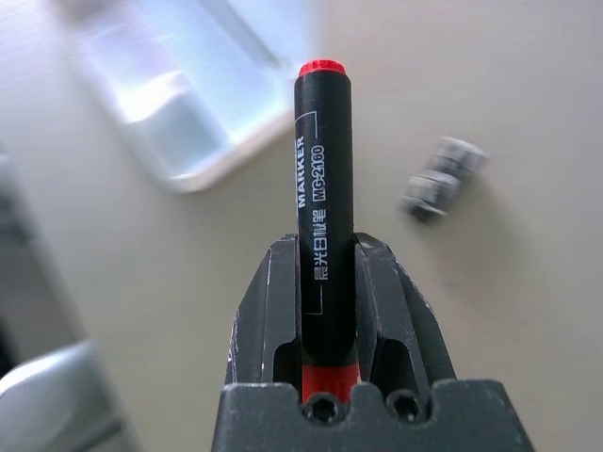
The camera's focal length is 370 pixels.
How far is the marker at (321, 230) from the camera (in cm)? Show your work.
True size ≈ 1.7 cm
Edge pixels: (298, 231), (353, 230)
Apparent size = √((353 - 298)² + (231 - 230)²) = 55 px
Distance = focal length × true size / apparent size = 370 × 1.7 / 55 = 11.4 cm
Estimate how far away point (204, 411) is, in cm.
16.4
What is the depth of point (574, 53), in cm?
18.8
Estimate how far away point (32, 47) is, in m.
0.238
